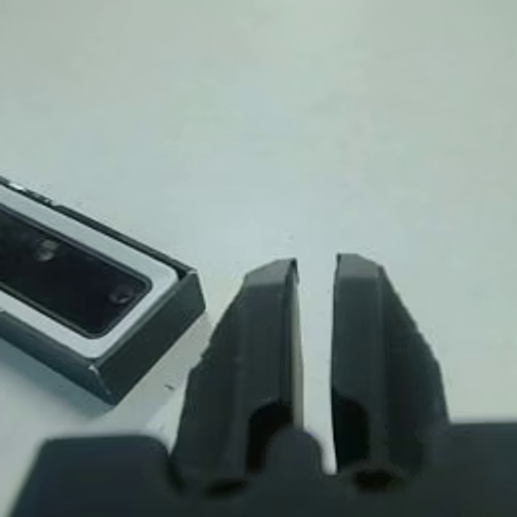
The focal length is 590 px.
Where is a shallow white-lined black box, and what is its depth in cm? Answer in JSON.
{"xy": [46, 276], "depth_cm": 20.6}
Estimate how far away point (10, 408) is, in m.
0.19
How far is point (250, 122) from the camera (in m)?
0.30
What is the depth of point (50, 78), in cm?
33.3
